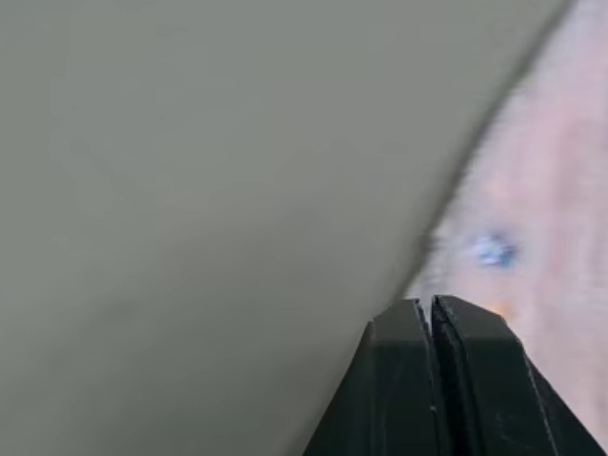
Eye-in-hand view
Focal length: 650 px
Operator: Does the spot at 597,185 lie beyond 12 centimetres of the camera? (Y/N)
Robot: Y
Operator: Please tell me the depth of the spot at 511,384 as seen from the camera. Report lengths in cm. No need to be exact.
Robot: 7 centimetres
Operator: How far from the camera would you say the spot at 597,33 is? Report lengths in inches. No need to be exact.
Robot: 8 inches
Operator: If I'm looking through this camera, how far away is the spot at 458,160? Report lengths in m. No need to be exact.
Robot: 0.18 metres
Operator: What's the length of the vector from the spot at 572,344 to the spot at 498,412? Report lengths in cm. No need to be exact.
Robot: 8 centimetres
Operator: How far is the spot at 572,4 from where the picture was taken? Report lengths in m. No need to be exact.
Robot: 0.21 metres
